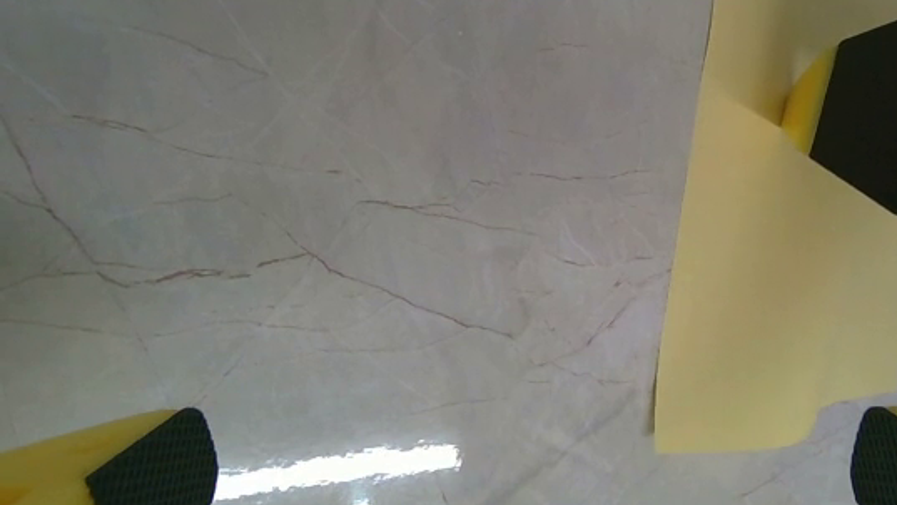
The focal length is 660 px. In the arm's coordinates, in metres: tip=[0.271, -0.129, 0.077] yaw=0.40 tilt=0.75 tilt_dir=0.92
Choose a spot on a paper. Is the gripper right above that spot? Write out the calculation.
Paper: pixel (784, 243)
Where the gripper would land: (346, 335)
Gap right in the picture ≈ 0.169 m
Gap up in the picture ≈ 0.000 m
Picture right, in the arm's axes = (cos(yaw), sin(yaw)) = (cos(0.40), sin(0.40)) = (0.921, 0.389)
Picture up, in the arm's axes = (-sin(yaw), cos(yaw)) = (-0.389, 0.921)
Move = gap right × picture right + gap up × picture up = 0.169 × (0.921, 0.389) + 0.000 × (-0.389, 0.921) = (0.156, 0.066) m
Target = tip + move = (0.271, -0.129) + (0.156, 0.066) = (0.427, -0.063) m
Length of the move = √(0.156² + 0.066²) = 0.169 m
Lined up (within 0.02 m)? 0.169 ≥ 0.02, so no
